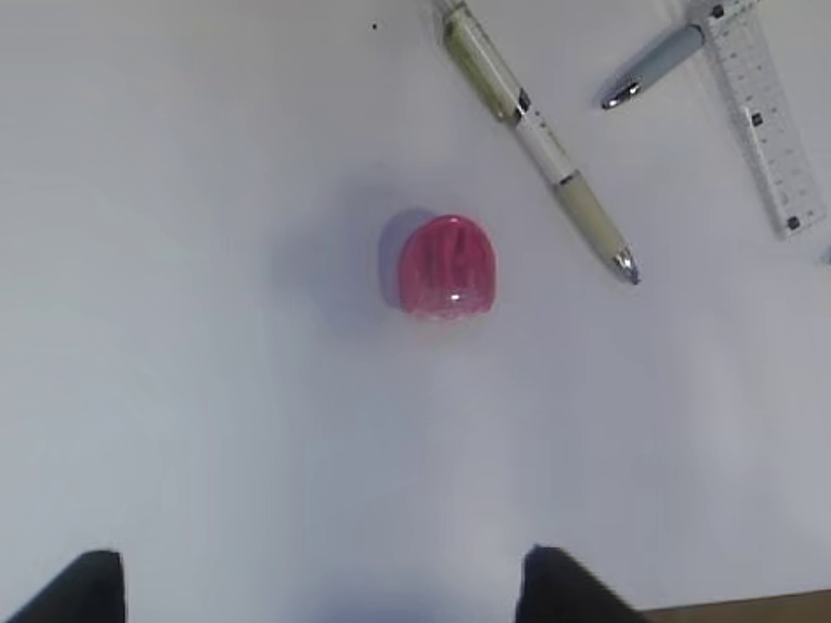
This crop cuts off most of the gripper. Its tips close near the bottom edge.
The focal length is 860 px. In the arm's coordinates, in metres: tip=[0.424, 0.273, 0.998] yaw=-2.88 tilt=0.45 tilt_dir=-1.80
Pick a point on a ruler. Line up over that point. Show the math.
Ruler: at (726, 16)
Going straight down, the gripper lands at: (192, 476)
Gap right in the picture ≈ 0.229 m
Gap up in the picture ≈ 0.198 m
Picture right, in the arm's axes = (cos(yaw), sin(yaw)) = (cos(-2.88), sin(-2.88)) = (-0.966, -0.259)
Picture up, in the arm's axes = (-sin(yaw), cos(yaw)) = (0.259, -0.966)
Move = gap right · picture right + gap up · picture up = 0.229 · (-0.966, -0.259) + 0.198 · (0.259, -0.966) = (-0.170, -0.251) m
Target = tip + move = (0.424, 0.273) + (-0.170, -0.251) = (0.254, 0.022) m
Distance to move = √((-0.170)² + (-0.251)²) = 0.303 m
Lined up already (within 0.02 m)? 0.303 ≥ 0.02, so no
